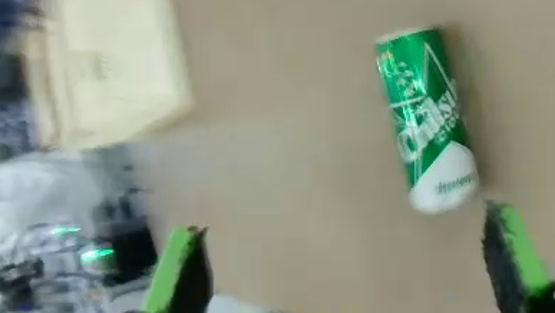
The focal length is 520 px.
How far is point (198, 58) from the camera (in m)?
0.76
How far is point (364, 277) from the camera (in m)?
0.53
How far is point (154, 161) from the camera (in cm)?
102.6
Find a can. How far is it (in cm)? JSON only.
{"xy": [412, 58], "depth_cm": 38.1}
